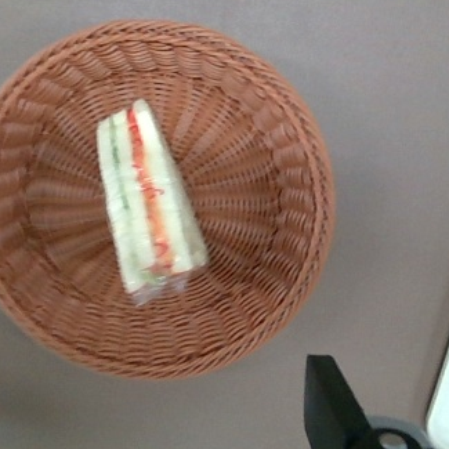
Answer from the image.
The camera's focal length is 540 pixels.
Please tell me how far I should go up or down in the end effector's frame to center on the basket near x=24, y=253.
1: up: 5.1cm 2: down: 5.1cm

2

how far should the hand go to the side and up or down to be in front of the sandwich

left: 1.8cm / up: 0.7cm

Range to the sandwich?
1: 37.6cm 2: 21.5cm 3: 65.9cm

1

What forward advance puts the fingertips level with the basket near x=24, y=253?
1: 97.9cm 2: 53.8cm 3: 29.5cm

3

